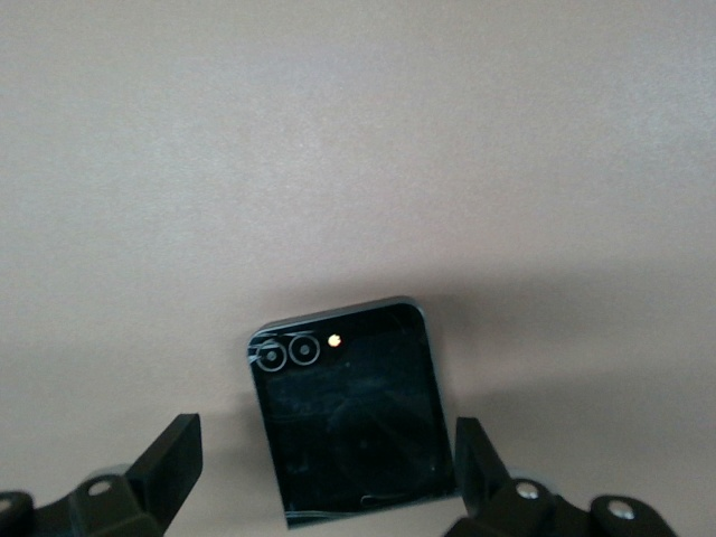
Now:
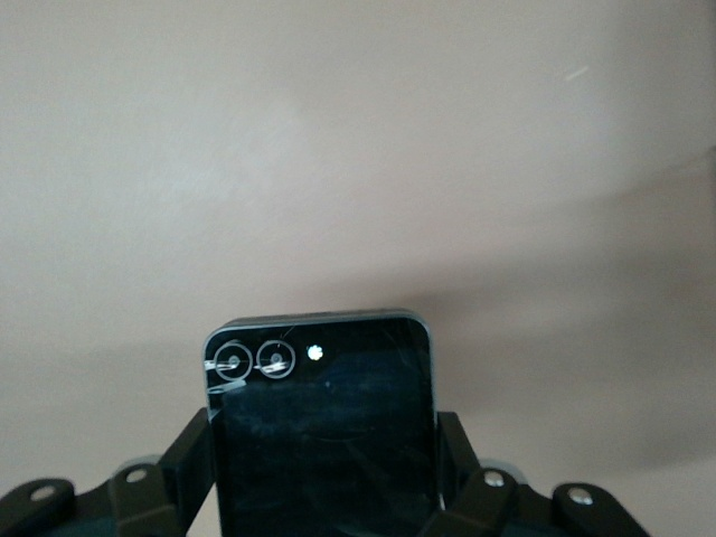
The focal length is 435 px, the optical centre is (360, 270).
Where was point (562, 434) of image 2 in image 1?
out of view
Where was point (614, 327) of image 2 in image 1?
out of view
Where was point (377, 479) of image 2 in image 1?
moved
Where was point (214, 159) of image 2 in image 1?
[244, 51]
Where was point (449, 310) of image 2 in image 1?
[627, 309]
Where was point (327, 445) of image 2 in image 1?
moved
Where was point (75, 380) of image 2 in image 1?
[13, 409]
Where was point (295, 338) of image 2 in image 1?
moved
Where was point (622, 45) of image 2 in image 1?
out of view
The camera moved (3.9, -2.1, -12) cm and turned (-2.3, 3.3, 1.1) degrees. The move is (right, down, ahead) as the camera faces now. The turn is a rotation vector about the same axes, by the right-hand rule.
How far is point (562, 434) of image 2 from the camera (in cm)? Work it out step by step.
In image 1: out of view, so can't triangulate
Depth ~ 31.9 cm
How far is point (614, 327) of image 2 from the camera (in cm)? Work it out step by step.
In image 1: out of view, so can't triangulate
Depth ~ 31.2 cm
